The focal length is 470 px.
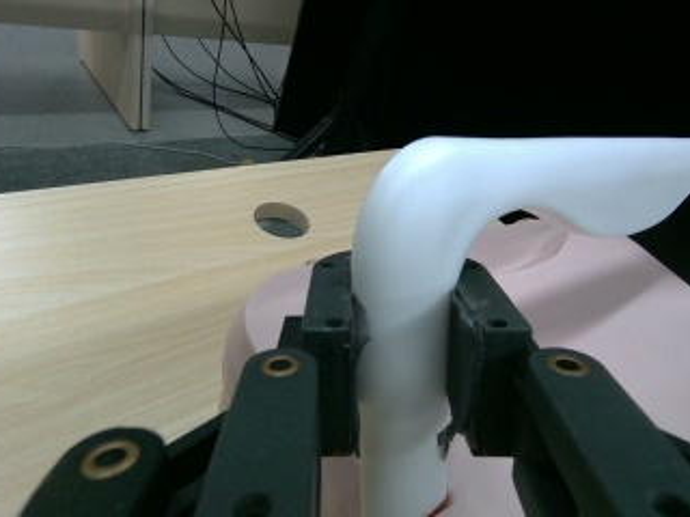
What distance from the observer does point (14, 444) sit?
22.5 centimetres

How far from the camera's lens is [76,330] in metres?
0.279

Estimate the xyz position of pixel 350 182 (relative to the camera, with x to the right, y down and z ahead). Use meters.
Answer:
(0.006, -0.081, 0.499)

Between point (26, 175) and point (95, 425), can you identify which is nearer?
point (95, 425)

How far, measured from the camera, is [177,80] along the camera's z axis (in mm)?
1922

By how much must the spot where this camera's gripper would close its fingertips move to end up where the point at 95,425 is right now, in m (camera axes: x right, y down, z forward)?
(-0.141, 0.078, 0.129)

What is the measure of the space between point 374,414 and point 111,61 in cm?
184.5

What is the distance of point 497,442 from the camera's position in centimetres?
7.9

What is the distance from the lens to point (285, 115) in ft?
5.024

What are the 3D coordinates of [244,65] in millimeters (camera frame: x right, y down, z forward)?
(-465, -897, 2183)

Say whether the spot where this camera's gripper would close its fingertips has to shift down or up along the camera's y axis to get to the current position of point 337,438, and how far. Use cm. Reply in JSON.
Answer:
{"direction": "down", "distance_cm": 2.3}

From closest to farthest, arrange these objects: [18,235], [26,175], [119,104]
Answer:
[18,235] → [26,175] → [119,104]

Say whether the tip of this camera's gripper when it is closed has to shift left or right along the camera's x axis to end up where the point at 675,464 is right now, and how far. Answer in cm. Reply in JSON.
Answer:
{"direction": "right", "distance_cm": 2.4}

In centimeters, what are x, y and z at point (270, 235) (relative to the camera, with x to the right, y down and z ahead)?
(-6.2, -1.9, 39.4)

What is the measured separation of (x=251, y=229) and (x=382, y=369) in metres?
0.315

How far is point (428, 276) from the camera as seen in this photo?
0.290 feet

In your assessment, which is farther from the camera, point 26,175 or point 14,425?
point 26,175

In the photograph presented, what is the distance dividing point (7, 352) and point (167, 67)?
198.0 cm

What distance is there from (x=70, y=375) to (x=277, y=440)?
250mm

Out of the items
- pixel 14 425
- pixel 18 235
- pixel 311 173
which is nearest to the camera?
pixel 14 425

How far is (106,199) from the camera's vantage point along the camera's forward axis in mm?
371

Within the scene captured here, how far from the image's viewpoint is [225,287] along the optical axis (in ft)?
1.108

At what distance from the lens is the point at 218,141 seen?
1680 millimetres

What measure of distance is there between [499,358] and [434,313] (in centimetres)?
1.8

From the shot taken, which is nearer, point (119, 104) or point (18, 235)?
point (18, 235)

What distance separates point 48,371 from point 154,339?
0.056m

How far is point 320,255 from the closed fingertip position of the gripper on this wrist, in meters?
0.284
